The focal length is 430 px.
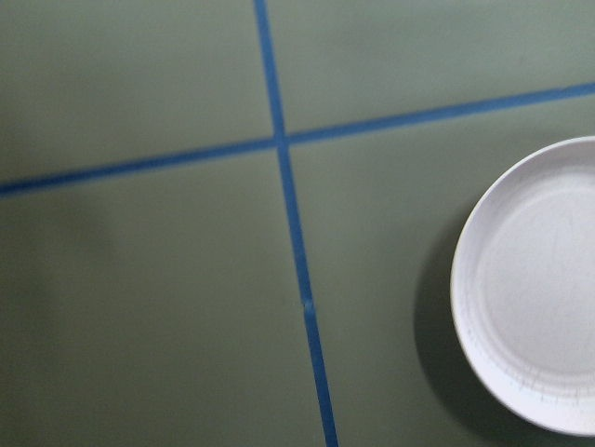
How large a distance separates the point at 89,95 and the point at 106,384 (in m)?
0.24

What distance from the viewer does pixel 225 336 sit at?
1.167ft

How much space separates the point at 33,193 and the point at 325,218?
0.784 feet

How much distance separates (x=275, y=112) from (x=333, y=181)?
0.240 ft

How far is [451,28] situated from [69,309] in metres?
0.39

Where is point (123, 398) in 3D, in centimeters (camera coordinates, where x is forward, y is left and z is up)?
(35.5, 14.4, -14.1)

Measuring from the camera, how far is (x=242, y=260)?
0.35 meters

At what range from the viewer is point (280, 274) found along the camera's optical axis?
0.35 m

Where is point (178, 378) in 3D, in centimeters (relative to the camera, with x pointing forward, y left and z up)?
(35.6, 9.9, -12.5)

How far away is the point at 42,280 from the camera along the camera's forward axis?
1.156 ft

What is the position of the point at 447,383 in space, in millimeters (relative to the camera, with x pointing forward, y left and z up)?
(362, -125, -131)

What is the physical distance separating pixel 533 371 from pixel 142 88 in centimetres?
39.2

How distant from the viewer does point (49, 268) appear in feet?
1.16

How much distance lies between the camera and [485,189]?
0.36 meters

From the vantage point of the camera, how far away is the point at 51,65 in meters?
0.35

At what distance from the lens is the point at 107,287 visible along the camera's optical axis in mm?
353

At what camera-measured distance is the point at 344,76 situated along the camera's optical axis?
1.155 feet

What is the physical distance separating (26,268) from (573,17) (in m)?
0.49
